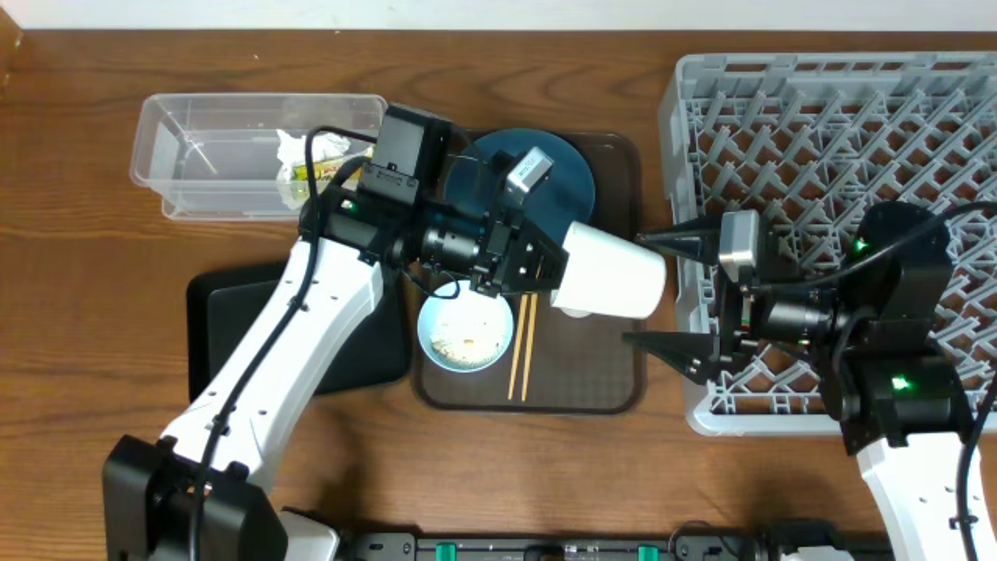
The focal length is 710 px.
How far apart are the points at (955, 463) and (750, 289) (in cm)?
17.6
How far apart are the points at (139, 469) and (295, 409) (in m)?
0.099
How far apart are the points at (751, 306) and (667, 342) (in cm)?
6.9
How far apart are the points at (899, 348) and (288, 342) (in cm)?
43.8
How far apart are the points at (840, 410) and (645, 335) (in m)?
0.147
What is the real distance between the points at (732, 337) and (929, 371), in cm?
13.1
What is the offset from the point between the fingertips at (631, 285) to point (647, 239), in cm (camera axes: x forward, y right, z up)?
1.4, 1.6, 4.0
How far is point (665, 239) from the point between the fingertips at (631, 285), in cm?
5.1
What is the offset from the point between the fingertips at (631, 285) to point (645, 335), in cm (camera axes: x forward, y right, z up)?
-3.6, 0.4, -3.9
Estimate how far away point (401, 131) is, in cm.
56.8
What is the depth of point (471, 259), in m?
0.605
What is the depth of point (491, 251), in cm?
62.2
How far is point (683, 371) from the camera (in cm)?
58.0
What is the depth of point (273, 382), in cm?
45.2
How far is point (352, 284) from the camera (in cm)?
50.2
